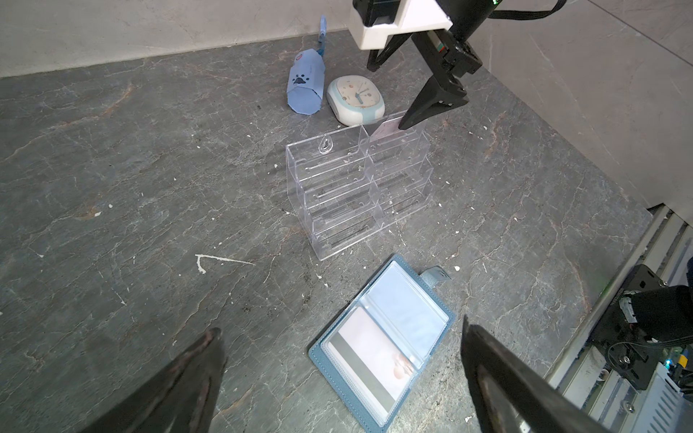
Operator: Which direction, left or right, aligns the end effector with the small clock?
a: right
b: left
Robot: a
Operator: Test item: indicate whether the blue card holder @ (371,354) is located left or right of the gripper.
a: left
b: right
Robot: b
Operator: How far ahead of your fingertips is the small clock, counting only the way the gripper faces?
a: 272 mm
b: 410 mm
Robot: b
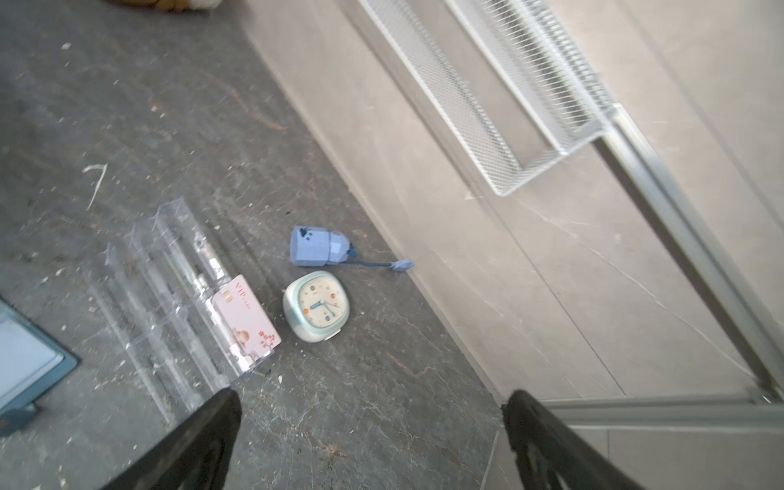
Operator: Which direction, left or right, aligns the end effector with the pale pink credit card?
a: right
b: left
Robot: b
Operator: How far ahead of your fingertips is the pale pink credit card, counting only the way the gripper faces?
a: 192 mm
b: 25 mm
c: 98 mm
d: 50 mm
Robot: a
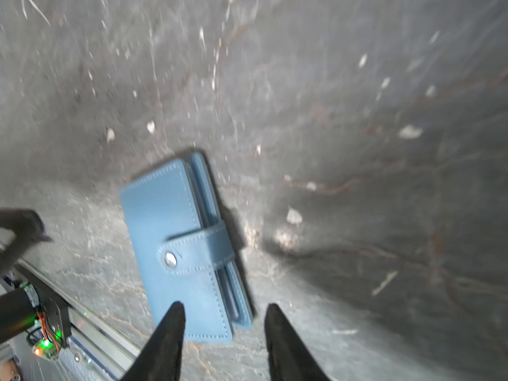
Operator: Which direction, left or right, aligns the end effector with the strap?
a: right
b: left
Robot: b
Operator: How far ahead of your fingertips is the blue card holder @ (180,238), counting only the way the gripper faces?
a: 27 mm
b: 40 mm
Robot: b
